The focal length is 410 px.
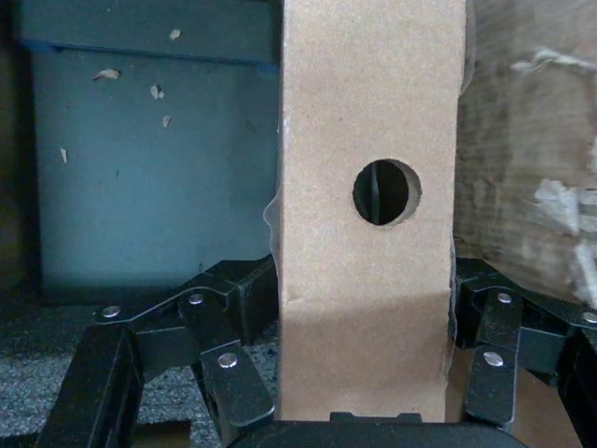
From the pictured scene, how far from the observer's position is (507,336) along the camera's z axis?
0.091 metres

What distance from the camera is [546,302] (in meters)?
0.105

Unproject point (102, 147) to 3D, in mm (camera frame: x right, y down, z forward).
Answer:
(-138, -54, 299)

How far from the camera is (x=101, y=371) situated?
8.5cm

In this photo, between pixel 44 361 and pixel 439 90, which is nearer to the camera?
pixel 439 90

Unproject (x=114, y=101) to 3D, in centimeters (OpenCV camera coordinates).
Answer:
(-12.8, -8.6, 29.5)

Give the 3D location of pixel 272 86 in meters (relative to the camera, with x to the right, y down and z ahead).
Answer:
(-0.019, -0.103, 0.308)

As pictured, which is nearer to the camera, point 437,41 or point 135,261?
point 437,41

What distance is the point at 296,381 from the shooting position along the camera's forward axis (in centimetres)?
11.9

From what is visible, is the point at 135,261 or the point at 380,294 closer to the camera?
the point at 380,294

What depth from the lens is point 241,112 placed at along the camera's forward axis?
0.308m

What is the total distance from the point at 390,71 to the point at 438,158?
27mm

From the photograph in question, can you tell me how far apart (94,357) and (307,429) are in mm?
50

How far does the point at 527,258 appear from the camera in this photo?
0.133 m

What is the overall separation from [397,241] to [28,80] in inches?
11.33

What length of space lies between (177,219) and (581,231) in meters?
0.266

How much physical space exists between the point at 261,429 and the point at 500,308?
7.0 cm

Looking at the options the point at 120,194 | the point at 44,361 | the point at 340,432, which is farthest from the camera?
the point at 120,194

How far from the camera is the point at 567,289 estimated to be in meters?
0.118

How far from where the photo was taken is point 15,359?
216 mm

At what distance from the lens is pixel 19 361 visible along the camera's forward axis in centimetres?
21.6

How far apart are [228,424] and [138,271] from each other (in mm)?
266

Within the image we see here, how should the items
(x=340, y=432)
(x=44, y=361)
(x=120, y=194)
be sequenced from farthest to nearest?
(x=120, y=194)
(x=44, y=361)
(x=340, y=432)
